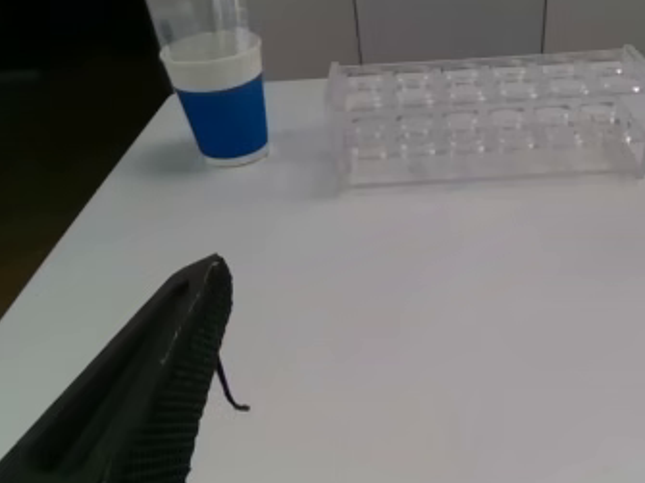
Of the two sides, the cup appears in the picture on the left.
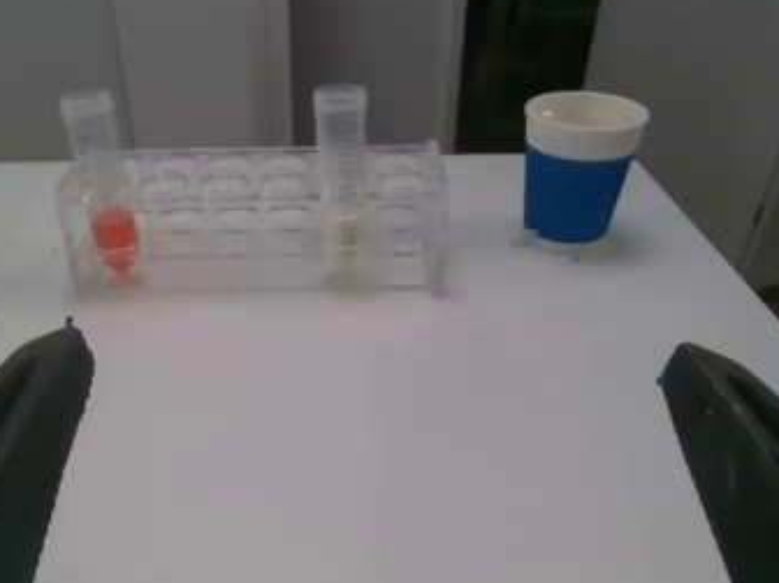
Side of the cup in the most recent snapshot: right.
